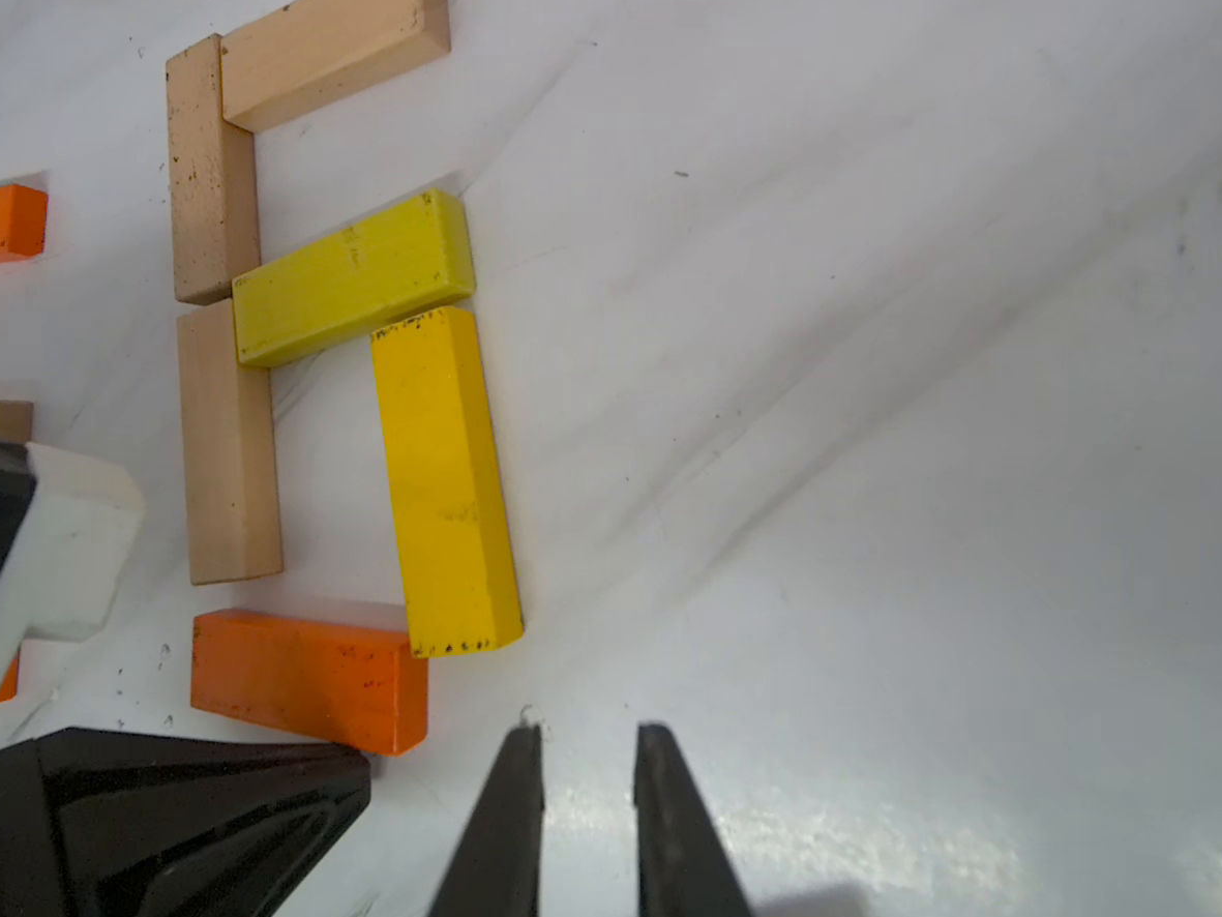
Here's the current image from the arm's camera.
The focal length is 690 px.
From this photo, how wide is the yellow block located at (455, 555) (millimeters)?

I'd put it at 32 millimeters.

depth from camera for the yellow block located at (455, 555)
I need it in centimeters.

Roughly 19.4 centimeters.

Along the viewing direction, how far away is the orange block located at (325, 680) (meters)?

Its depth is about 0.210 meters.

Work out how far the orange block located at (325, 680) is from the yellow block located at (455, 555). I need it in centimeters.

6.0 centimeters or so.

